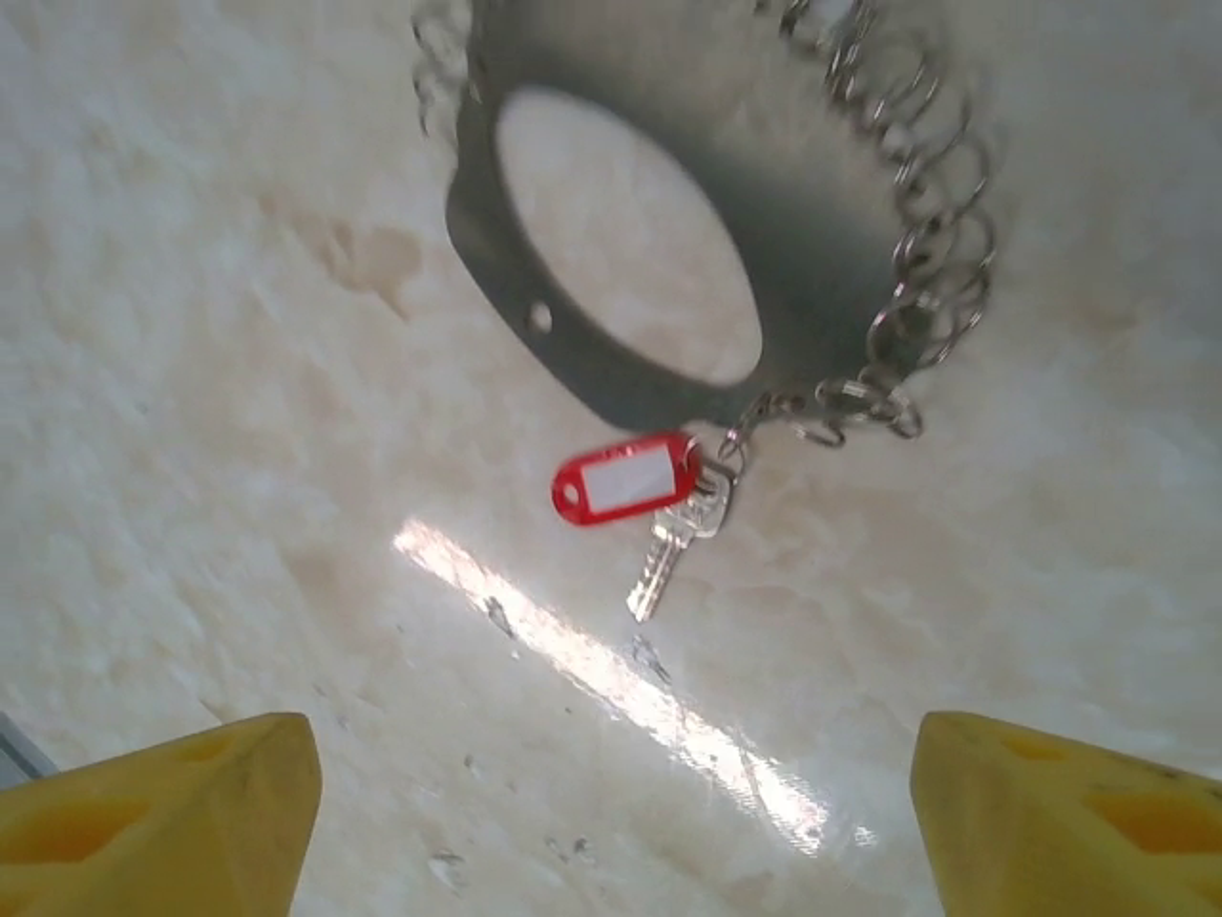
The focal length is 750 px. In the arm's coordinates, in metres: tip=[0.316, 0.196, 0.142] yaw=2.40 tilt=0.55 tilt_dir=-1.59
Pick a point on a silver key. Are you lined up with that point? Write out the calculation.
Silver key: pixel (697, 516)
Where the gripper would land: (784, 570)
Gap right in the image ≈ -0.025 m
Gap up in the image ≈ 0.014 m
Image right, in the arm's axes = (cos(yaw), sin(yaw)) = (cos(2.40), sin(2.40)) = (-0.737, 0.675)
Image up, in the arm's axes = (-sin(yaw), cos(yaw)) = (-0.675, -0.737)
Move = gap right * image right + gap up * image up = -0.025 * (-0.737, 0.675) + 0.014 * (-0.675, -0.737) = (0.009, -0.027) m
Goal = tip + move = (0.316, 0.196) + (0.009, -0.027) = (0.325, 0.169) m
Length of the move = sqrt(0.009^2 + (-0.027)^2) = 0.028 m
Lined up (within 0.02 m)? 0.028 >= 0.02, so no
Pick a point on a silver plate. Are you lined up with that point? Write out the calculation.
Silver plate: pixel (707, 77)
Where the gripper would land: (784, 570)
Gap right in the image ≈ -0.021 m
Gap up in the image ≈ 0.141 m
Image right, in the arm's axes = (cos(yaw), sin(yaw)) = (cos(2.40), sin(2.40)) = (-0.737, 0.675)
Image up, in the arm's axes = (-sin(yaw), cos(yaw)) = (-0.675, -0.737)
Move = gap right * image right + gap up * image up = -0.021 * (-0.737, 0.675) + 0.141 * (-0.675, -0.737) = (-0.080, -0.118) m
Goal = tip + move = (0.316, 0.196) + (-0.080, -0.118) = (0.236, 0.078) m
Length of the move = sqrt((-0.080)^2 + (-0.118)^2) = 0.143 m
Lined up (within 0.02 m)? 0.143 >= 0.02, so no
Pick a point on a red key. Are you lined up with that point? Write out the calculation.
Red key: pixel (638, 476)
Where the gripper would land: (784, 570)
Gap right in the image ≈ -0.043 m
Gap up in the image ≈ 0.026 m
Image right, in the arm's axes = (cos(yaw), sin(yaw)) = (cos(2.40), sin(2.40)) = (-0.737, 0.675)
Image up, in the arm's axes = (-sin(yaw), cos(yaw)) = (-0.675, -0.737)
Move = gap right * image right + gap up * image up = -0.043 * (-0.737, 0.675) + 0.026 * (-0.675, -0.737) = (0.014, -0.048) m
Goal = tip + move = (0.316, 0.196) + (0.014, -0.048) = (0.330, 0.148) m
Length of the move = sqrt(0.014^2 + (-0.048)^2) = 0.050 m
Lined up (within 0.02 m)? 0.050 >= 0.02, so no
